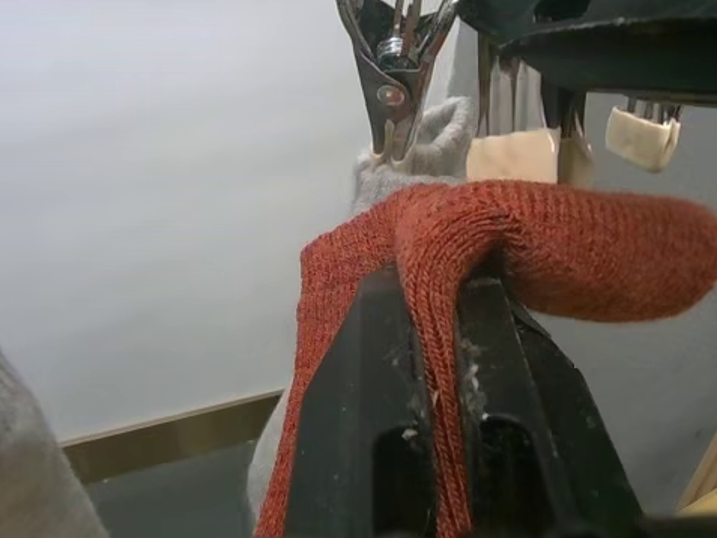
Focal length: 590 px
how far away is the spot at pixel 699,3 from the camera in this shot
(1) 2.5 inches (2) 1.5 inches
(1) 2.5 inches
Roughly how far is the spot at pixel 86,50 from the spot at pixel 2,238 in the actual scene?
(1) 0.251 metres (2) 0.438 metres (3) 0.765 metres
(1) 0.251 metres
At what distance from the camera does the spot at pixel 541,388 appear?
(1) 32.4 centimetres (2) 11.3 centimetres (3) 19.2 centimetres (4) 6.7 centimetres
(4) 6.7 centimetres
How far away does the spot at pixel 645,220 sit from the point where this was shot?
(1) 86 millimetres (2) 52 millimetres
(1) 86 millimetres
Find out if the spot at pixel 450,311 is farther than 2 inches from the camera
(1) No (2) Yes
(2) Yes
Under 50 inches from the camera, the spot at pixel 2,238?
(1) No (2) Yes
(2) Yes
